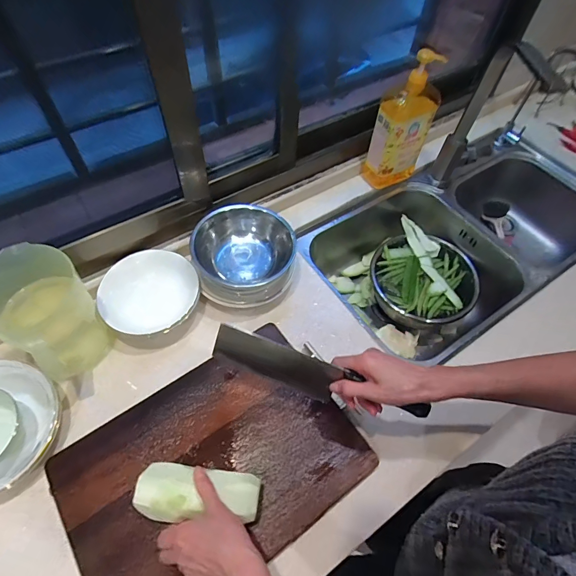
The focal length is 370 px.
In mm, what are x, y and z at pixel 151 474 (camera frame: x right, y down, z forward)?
(-178, 243, 487)

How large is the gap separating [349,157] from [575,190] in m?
0.672

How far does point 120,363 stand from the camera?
65.2 centimetres

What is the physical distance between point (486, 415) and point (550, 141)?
0.990 meters

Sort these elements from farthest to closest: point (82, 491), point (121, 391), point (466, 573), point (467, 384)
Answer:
1. point (121, 391)
2. point (82, 491)
3. point (467, 384)
4. point (466, 573)

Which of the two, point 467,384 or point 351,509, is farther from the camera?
point 351,509

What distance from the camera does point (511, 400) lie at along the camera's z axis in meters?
0.456

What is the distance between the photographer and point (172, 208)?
67.8 cm

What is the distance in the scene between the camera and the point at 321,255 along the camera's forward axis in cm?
100.2

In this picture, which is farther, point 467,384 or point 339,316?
point 339,316

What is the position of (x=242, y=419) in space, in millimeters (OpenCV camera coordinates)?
(-71, 205, 582)

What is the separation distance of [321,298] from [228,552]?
45.0 cm

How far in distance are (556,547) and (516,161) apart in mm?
1083

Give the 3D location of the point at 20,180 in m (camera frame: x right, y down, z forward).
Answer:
(-0.579, -0.233, 0.805)

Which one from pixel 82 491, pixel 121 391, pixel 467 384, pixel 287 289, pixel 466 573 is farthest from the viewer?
pixel 287 289

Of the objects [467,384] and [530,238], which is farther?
[530,238]

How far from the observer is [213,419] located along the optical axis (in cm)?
58.2

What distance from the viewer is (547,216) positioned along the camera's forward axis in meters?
1.062

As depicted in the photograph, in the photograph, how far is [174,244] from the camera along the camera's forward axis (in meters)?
0.760

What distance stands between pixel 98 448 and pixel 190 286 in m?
0.298

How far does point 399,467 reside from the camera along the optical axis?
0.574 metres

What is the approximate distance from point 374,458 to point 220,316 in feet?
1.165

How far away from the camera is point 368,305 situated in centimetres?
98.5
